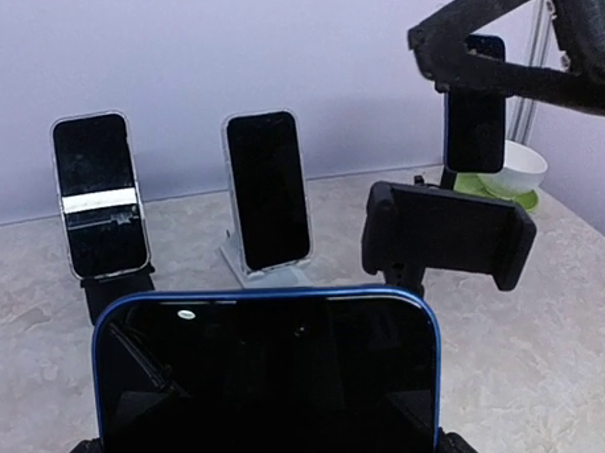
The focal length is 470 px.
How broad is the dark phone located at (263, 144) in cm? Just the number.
6.8
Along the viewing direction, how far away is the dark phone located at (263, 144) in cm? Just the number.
42.8
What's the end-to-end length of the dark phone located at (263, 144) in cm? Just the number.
14.4
